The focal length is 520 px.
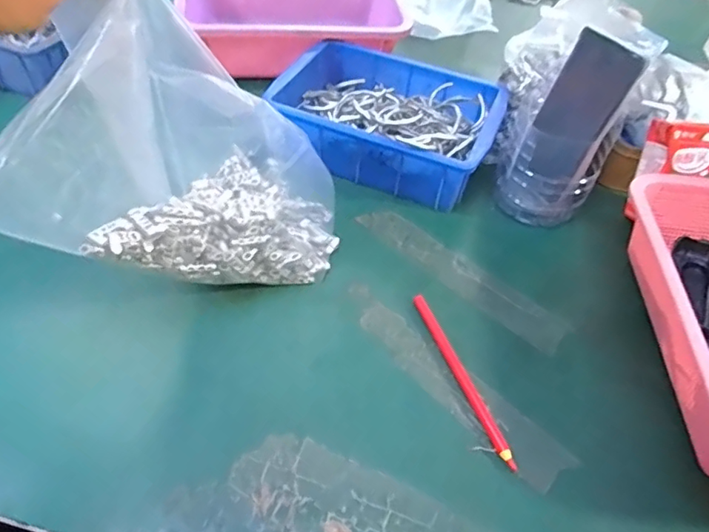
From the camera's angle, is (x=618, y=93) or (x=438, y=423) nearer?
(x=438, y=423)

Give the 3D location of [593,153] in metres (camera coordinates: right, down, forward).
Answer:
(0.234, -0.110, 0.511)

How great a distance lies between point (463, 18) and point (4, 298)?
0.708m

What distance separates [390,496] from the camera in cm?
36.8

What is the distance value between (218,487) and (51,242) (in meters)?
0.199

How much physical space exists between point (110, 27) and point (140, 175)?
0.357ft

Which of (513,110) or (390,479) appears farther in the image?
(513,110)

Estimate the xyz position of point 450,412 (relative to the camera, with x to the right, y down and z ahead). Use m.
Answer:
(0.076, 0.116, 0.414)

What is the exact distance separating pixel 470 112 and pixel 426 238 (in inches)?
7.29

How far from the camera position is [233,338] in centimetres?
45.5

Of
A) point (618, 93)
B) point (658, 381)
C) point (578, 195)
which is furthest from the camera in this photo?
point (578, 195)

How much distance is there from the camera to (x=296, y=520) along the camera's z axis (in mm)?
354

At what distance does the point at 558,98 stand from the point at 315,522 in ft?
1.469

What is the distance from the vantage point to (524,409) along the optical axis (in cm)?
42.1

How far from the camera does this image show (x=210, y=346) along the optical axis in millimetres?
452

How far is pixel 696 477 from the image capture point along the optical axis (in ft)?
1.288

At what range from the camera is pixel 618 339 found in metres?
0.460

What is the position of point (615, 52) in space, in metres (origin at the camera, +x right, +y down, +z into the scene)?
(0.238, -0.195, 0.478)

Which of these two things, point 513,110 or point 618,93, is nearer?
point 618,93

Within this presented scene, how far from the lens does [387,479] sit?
375 millimetres

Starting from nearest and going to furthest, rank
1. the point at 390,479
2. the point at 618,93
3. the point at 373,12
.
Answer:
the point at 390,479
the point at 618,93
the point at 373,12

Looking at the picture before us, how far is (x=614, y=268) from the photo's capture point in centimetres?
52.4

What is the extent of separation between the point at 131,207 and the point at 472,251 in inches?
12.80
